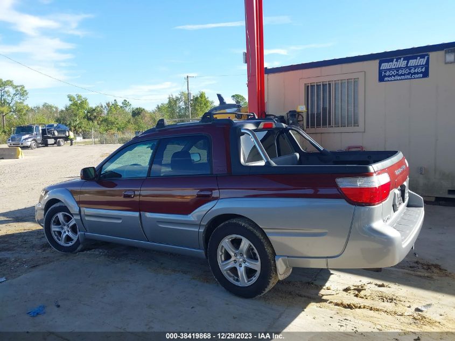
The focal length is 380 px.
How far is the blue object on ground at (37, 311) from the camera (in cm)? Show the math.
Edge pixels: (28, 315), (45, 307)
Real span ≈ 17.5 cm
Span in pixels = √((45 − 28)² + (315 − 307)²) = 19 px
Distance = focal length × real span / span in pixels = 380 × 17.5 / 19 = 350.0 cm
